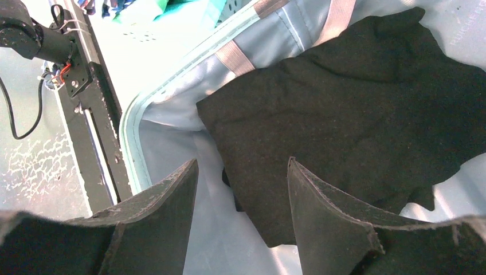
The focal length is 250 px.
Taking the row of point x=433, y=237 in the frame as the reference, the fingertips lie above it.
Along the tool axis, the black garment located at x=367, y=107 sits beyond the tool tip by 9.3 centimetres.
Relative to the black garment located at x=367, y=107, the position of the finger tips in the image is lower.
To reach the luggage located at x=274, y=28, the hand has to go right.
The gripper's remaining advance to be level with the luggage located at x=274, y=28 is 16.3 centimetres.
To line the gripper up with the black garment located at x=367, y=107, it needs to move 12.1 centimetres right.
